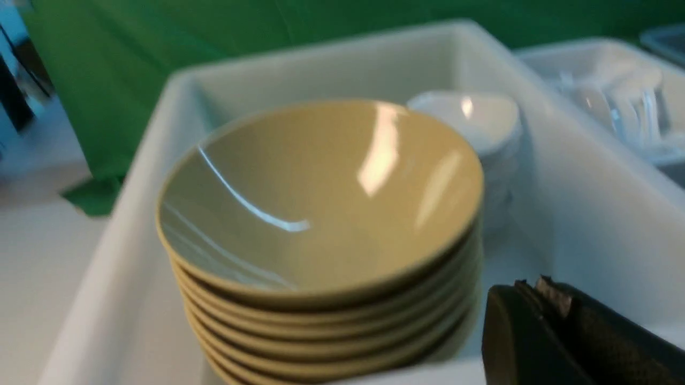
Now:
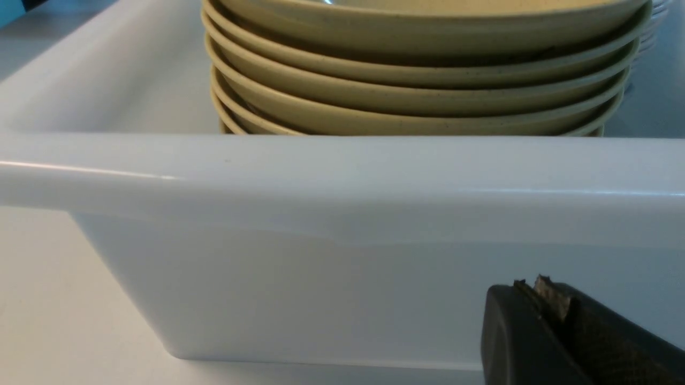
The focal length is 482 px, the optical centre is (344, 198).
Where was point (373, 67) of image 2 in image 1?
[301, 313]
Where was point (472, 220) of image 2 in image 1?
out of view
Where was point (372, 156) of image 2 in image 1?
out of view
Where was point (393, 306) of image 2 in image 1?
out of view
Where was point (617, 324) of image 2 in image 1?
on the gripper
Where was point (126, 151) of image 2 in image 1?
out of view
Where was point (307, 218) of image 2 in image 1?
out of view
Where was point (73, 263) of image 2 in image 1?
out of view
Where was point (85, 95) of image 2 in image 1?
[95, 353]
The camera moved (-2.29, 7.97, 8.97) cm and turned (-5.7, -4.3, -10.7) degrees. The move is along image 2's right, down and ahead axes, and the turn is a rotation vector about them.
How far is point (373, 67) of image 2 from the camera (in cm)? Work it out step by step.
Same point in image 1: (301, 313)
Lens distortion: small
Corrected for the turn = (301, 313) rotated by (5.7, 4.3, 10.7) degrees = (322, 257)
Shift in y = 257 - 67 = 190 px
Pixels from centre = 257 - 198 = 59 px
Depth = (focal length * move down - pixels from centre * move ahead) / shift = (482 * 7.97 - 59 * 8.97) / 190 = (3841.54 - 529.23) / 190 = 3312.31 / 190 = 17.4 cm
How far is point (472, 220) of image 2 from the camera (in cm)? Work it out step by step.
Same point in image 1: out of view, so can't triangulate
Depth: about 13.6 cm
